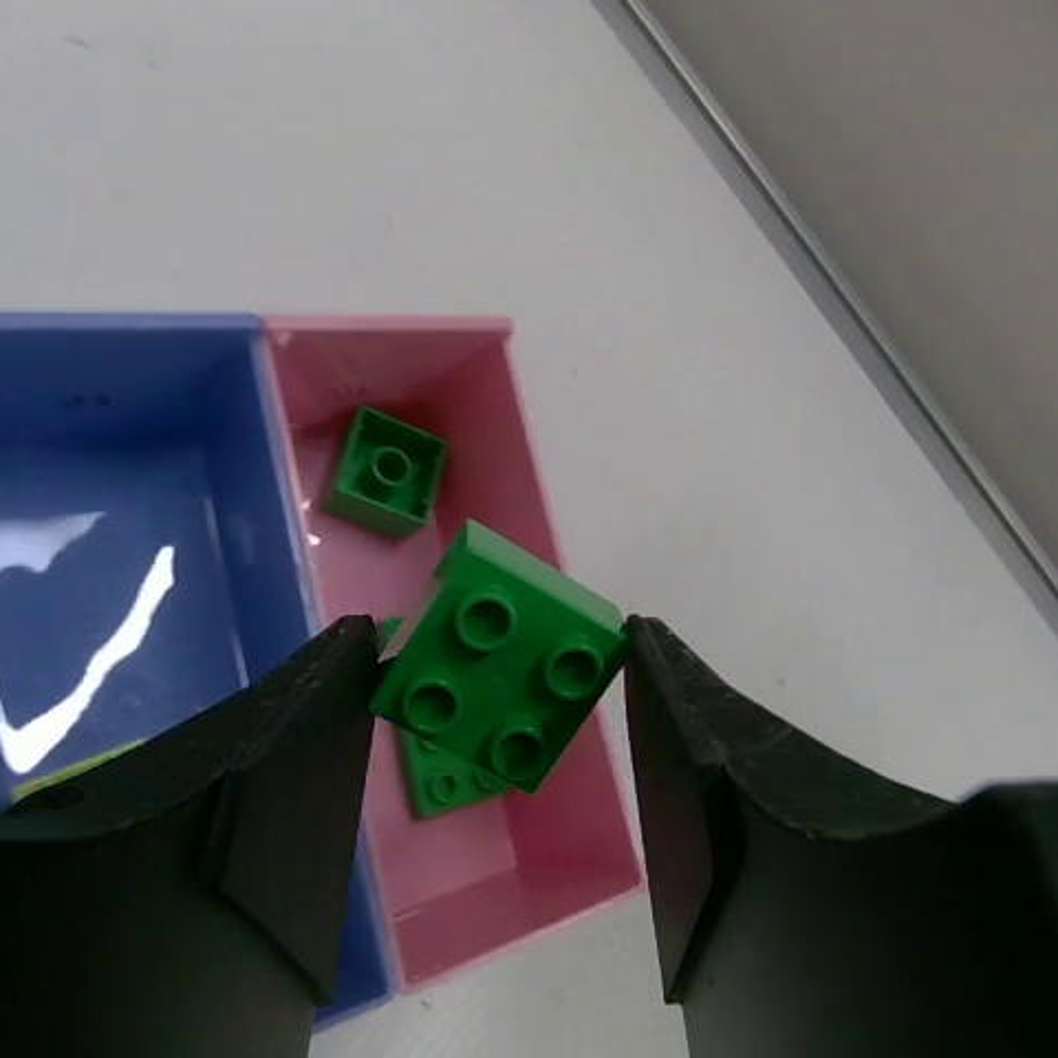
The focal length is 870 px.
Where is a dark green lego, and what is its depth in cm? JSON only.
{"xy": [497, 677], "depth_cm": 13.2}
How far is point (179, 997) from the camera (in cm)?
6.8
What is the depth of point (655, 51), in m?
0.457
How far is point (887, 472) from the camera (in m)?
0.447
